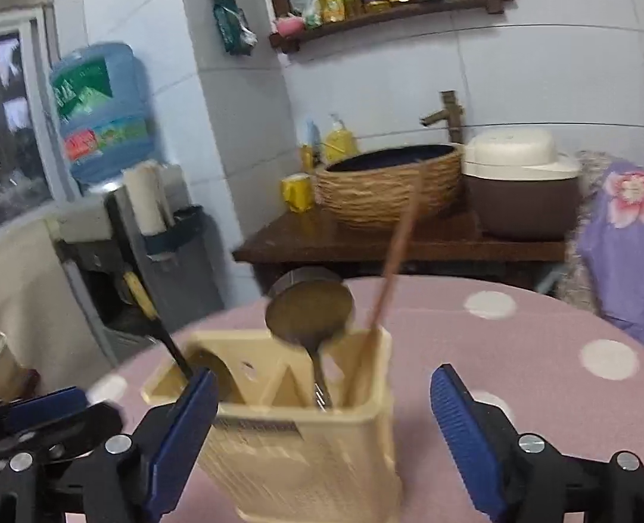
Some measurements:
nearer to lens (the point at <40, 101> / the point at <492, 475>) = the point at <492, 475>
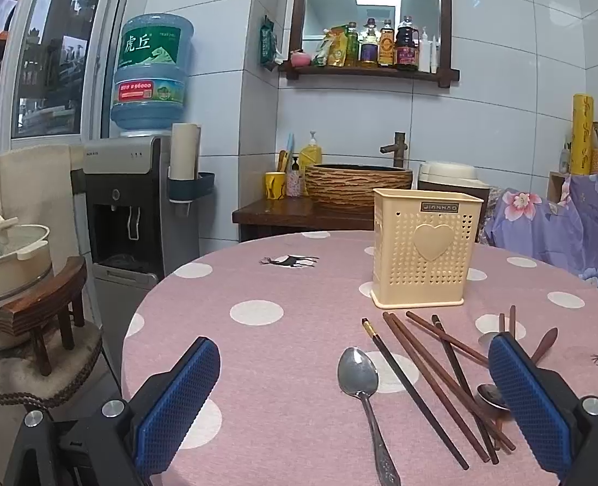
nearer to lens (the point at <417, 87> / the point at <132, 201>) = the point at <132, 201>
